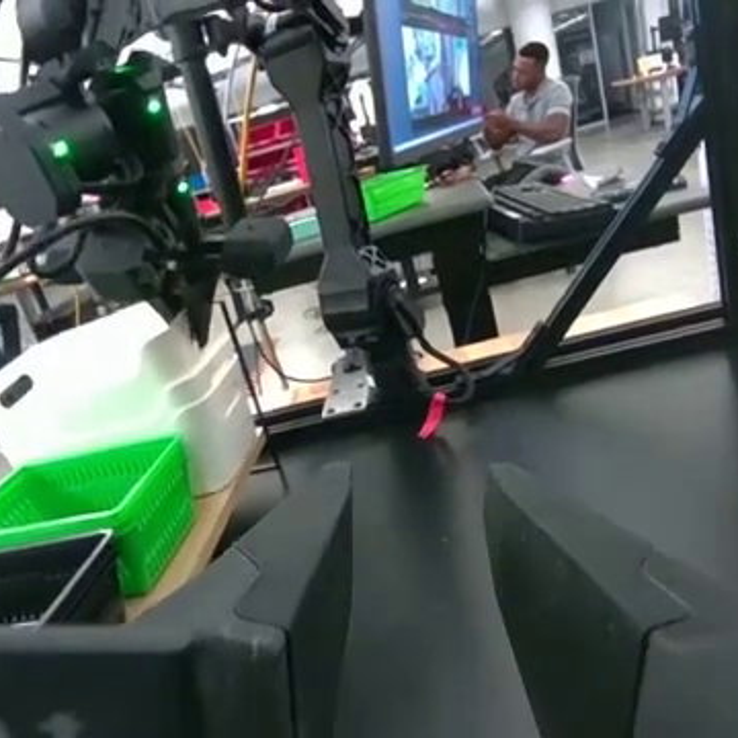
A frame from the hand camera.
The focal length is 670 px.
**Question:** How far away from the viewer does the black basket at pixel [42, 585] sit? Report lengths in m. Number only.
**Answer:** 0.398

**Question:** Which way is the black basket from the gripper, left or right?
**Answer:** left

**Question:** How should the TCP move vertically in its camera image, up or down, to point straight at the black basket?
**Answer:** down

